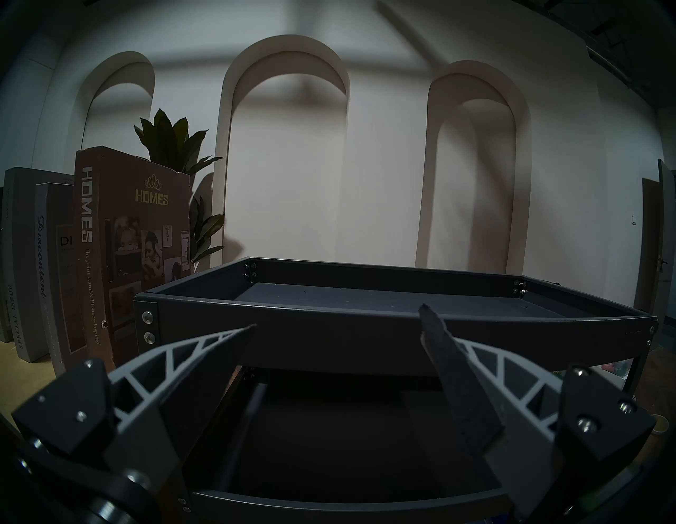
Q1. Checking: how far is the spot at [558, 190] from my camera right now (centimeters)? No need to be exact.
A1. 159 cm

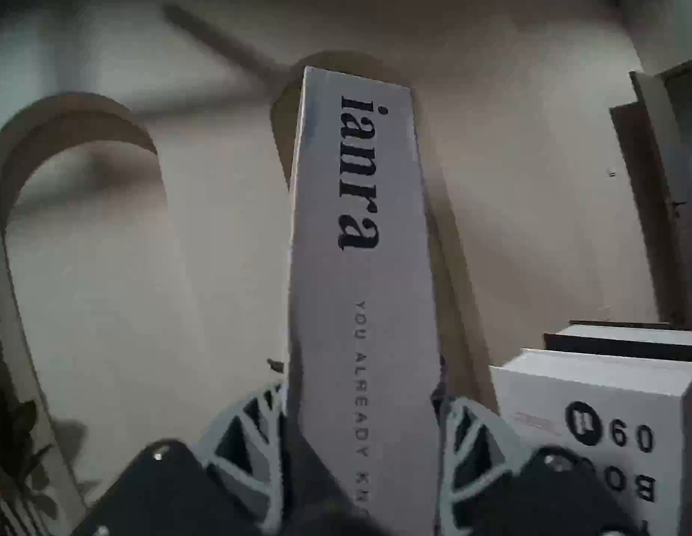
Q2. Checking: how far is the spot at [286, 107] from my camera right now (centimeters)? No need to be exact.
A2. 183 cm

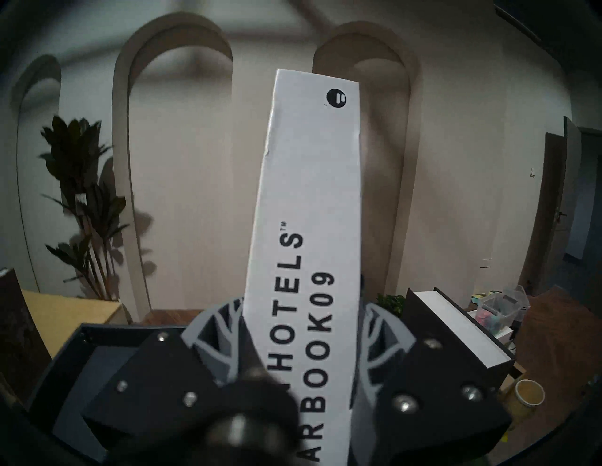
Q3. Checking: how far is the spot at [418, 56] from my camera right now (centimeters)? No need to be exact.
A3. 136 cm

